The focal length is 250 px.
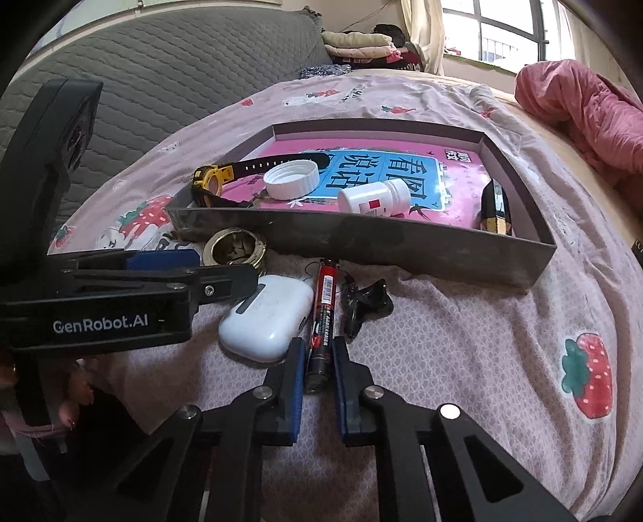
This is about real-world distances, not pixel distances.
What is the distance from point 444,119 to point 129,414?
1.956 ft

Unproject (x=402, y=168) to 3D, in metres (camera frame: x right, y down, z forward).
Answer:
(0.083, -0.113, 0.220)

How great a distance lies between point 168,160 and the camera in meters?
0.370

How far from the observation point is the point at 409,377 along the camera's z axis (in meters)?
0.109

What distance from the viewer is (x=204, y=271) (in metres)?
0.108

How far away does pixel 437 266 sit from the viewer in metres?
0.138

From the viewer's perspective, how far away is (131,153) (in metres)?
0.475

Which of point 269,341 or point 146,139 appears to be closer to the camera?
point 269,341

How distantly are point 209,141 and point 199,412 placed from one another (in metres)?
0.492

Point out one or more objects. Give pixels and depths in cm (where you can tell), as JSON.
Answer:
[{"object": "metal ring", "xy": [235, 249]}, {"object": "grey quilted headboard", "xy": [160, 80]}, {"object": "red marker", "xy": [321, 321], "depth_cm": 12.5}, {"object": "black clip", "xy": [365, 305], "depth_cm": 13.3}, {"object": "white lid", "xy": [291, 180]}, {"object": "white bottle", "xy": [373, 197], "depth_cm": 15.0}]

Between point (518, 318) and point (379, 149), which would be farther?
point (379, 149)

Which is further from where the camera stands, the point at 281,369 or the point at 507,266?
the point at 507,266

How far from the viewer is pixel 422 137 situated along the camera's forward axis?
0.260m

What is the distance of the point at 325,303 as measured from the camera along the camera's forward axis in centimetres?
13.2

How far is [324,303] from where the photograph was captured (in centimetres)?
13.2

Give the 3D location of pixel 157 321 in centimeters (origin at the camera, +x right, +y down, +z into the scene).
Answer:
(-5.2, 1.3, 6.7)

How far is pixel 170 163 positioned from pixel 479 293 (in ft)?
1.596

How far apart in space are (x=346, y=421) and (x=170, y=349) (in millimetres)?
130
